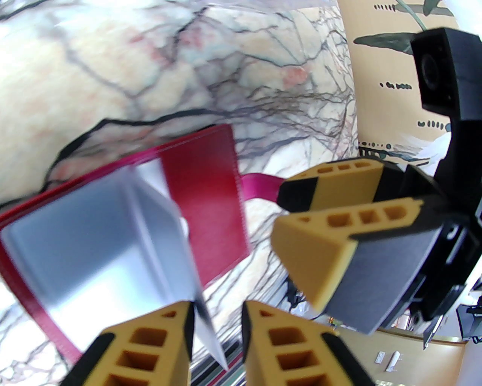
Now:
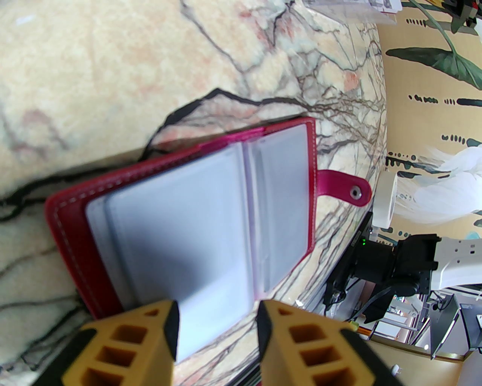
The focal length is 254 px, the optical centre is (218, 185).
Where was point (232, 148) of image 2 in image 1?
[117, 171]
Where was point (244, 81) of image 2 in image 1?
[135, 105]
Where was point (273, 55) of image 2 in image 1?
[173, 71]
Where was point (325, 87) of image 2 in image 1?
[252, 89]
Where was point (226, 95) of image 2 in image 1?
[115, 122]
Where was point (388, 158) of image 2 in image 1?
[361, 148]
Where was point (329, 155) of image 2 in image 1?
[263, 157]
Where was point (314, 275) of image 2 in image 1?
[264, 276]
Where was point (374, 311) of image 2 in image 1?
hidden
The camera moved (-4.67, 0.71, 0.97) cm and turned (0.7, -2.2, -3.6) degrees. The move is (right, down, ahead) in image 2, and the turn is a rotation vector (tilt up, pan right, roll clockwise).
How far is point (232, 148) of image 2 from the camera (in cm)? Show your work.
Match in image 1: (117, 171)
Lens distortion: too large to triangulate
Estimated depth ≈ 10.0 cm
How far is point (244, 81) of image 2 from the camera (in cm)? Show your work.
Match in image 1: (135, 105)
Lens distortion: too large to triangulate
Estimated depth ≈ 11.0 cm
